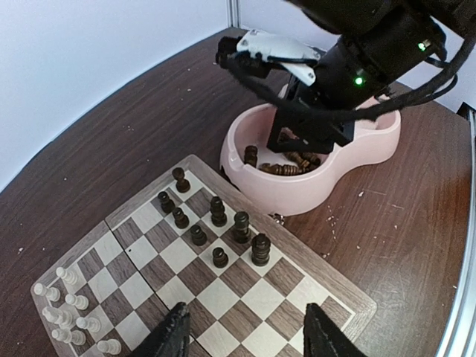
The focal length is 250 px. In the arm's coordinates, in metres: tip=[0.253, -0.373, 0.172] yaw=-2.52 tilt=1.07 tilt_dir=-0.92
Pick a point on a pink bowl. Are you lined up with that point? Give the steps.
Pink bowl: at (286, 196)
Going straight down, the gripper lands at: (252, 333)
Gap right in the image: about 0.038 m
Gap up in the image: about 0.142 m
Image right, in the arm's axes = (cos(yaw), sin(yaw)) = (cos(-2.52), sin(-2.52)) = (-0.813, -0.582)
Image up, in the arm's axes = (-sin(yaw), cos(yaw)) = (0.582, -0.813)
Move = gap right * image right + gap up * image up = 0.038 * (-0.813, -0.582) + 0.142 * (0.582, -0.813) = (0.052, -0.138) m
Goal = tip + move = (0.253, -0.373) + (0.052, -0.138) = (0.305, -0.511) m
Distance to move = sqrt(0.052^2 + (-0.138)^2) = 0.147 m
Lined up (within 0.02 m)? 0.147 >= 0.02, so no
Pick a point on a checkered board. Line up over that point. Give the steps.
Checkered board: at (137, 264)
Going straight down, the gripper lands at: (252, 333)
Gap right in the image: about -0.121 m
Gap up in the image: about 0.063 m
Image right, in the arm's axes = (cos(yaw), sin(yaw)) = (cos(-2.52), sin(-2.52)) = (-0.813, -0.582)
Image up, in the arm's axes = (-sin(yaw), cos(yaw)) = (0.582, -0.813)
Move = gap right * image right + gap up * image up = -0.121 * (-0.813, -0.582) + 0.063 * (0.582, -0.813) = (0.135, 0.019) m
Goal = tip + move = (0.253, -0.373) + (0.135, 0.019) = (0.388, -0.354) m
Distance to move = sqrt(0.135^2 + 0.019^2) = 0.136 m
Lined up before moving (within 0.02 m)? 0.136 >= 0.02, so no
